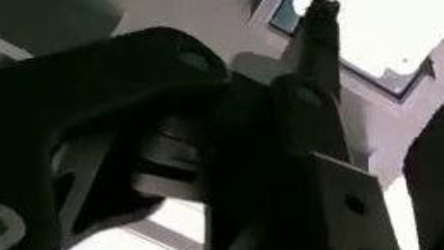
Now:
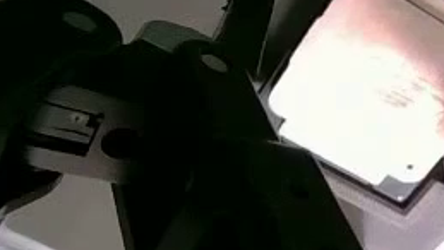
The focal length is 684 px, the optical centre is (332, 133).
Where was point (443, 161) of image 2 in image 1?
[430, 59]
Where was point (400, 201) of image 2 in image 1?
[397, 93]
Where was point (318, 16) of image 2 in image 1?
out of view
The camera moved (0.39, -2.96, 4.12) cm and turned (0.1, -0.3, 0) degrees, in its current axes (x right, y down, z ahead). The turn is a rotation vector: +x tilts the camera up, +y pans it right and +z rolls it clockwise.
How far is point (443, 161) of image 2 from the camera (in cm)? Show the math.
Same point in image 1: (430, 59)
Lens distortion: small
With the camera's turn undone = (430, 59) rotated by (-0.1, 0.3, 0) degrees = (434, 60)
Parallax in y = 60 - 161 = -101 px
Pixels from centre = 60 - 133 = -73 px
Depth = (focal length * move down - pixels from centre * move ahead) / parallax = (684 * (-2.96) - (-73) * 4.12) / (-101) = (-2024.64 - (-300.76)) / (-101) = -1723.88 / (-101) = 17.1 cm
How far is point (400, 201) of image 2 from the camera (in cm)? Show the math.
Same point in image 1: (397, 93)
Lens distortion: small
With the camera's turn undone = (397, 93) rotated by (-0.1, 0.3, 0) degrees = (401, 94)
Parallax in y = 94 - 201 = -107 px
Pixels from centre = 94 - 133 = -39 px
Depth = (focal length * move down - pixels from centre * move ahead) / parallax = (684 * (-2.96) - (-39) * 4.12) / (-107) = (-2024.64 - (-160.68)) / (-107) = -1863.96 / (-107) = 17.4 cm
